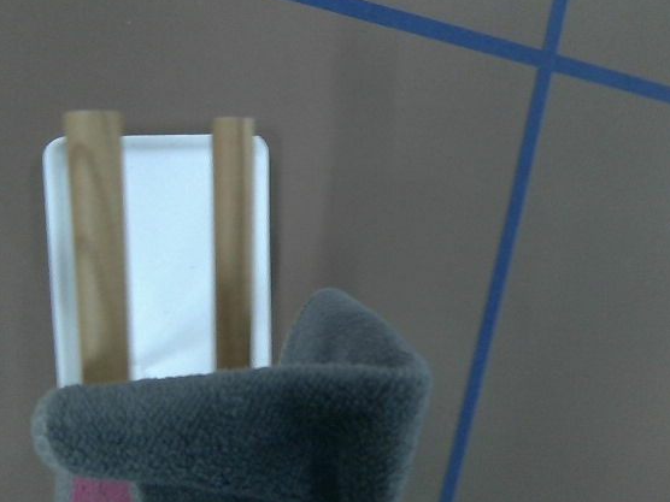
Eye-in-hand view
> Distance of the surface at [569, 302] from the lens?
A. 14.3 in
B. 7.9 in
A
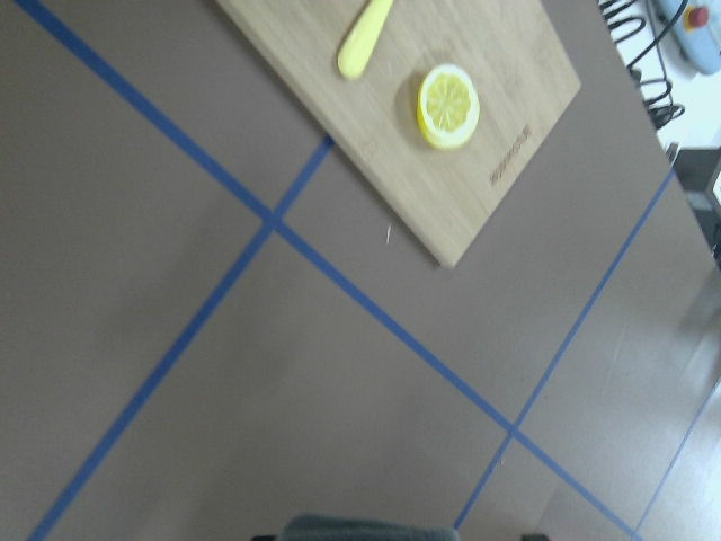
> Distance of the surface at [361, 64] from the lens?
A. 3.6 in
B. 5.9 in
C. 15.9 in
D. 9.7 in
C
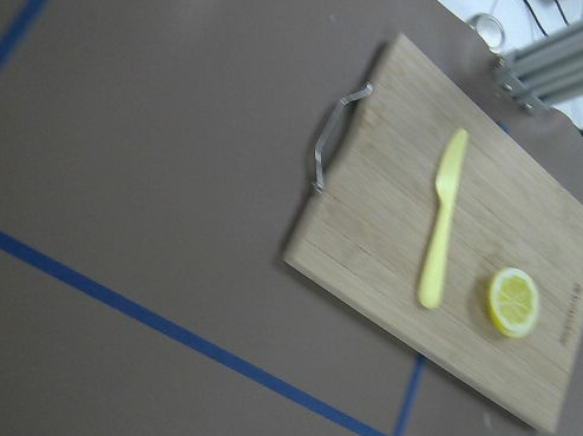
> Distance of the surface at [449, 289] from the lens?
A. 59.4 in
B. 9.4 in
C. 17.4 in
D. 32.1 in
C
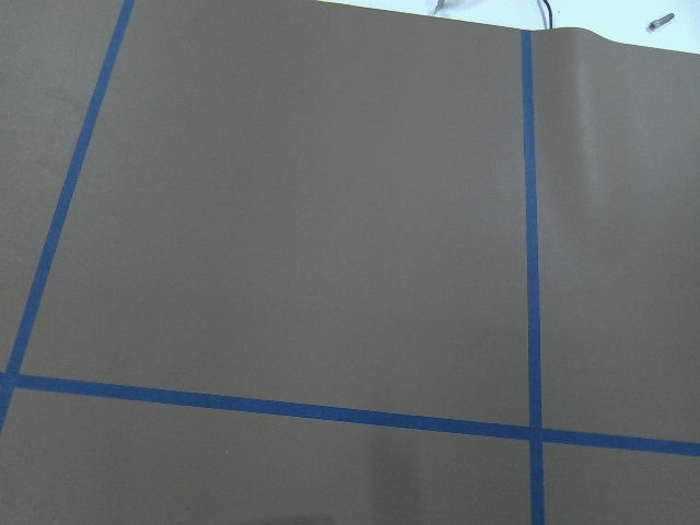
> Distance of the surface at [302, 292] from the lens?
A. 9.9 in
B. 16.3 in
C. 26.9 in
B
